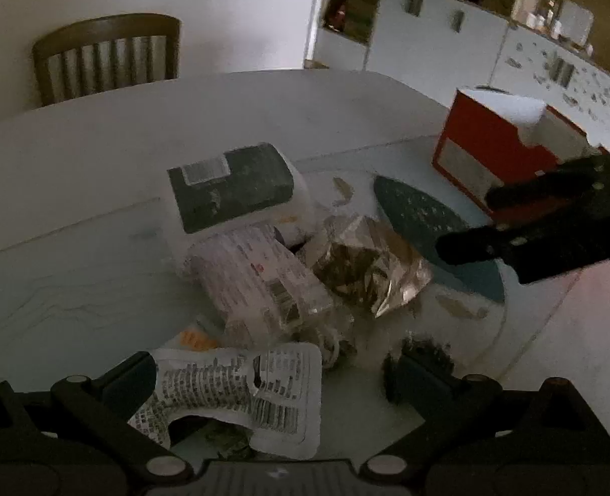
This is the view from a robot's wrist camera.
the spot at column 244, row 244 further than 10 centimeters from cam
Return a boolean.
True
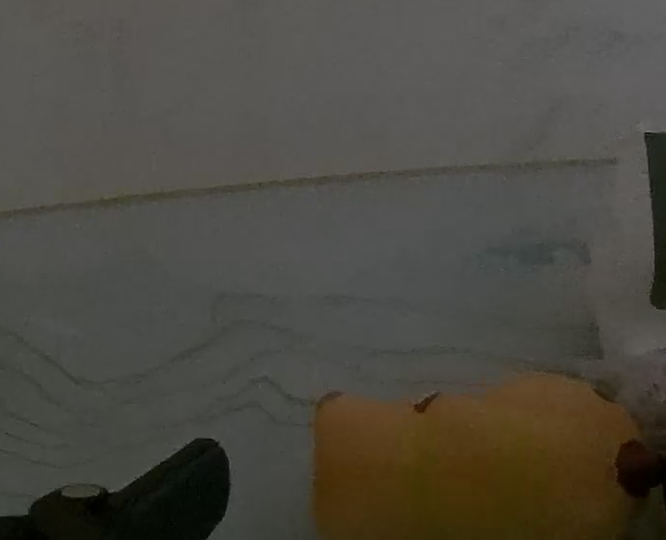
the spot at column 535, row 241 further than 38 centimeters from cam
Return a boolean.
False
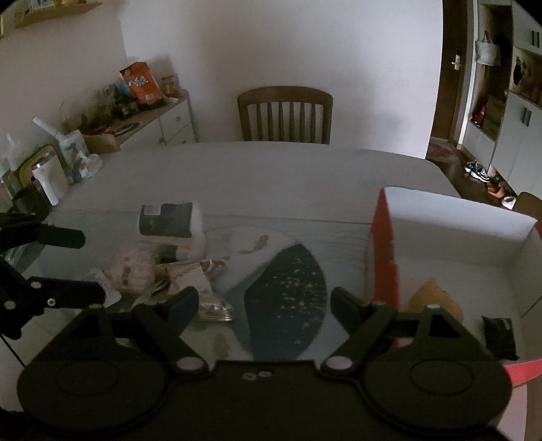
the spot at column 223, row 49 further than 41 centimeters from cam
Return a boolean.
True
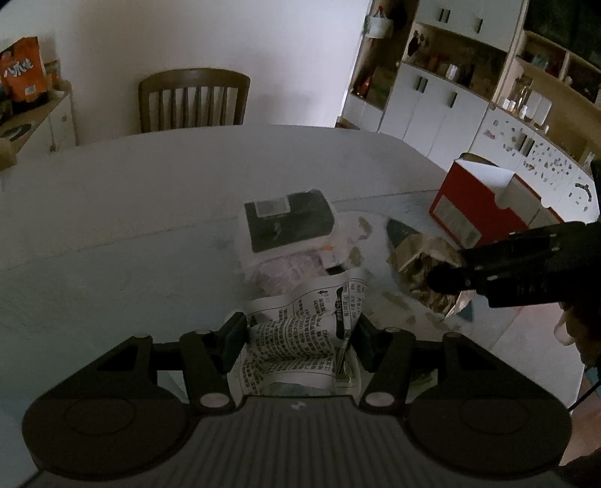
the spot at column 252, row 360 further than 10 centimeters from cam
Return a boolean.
True
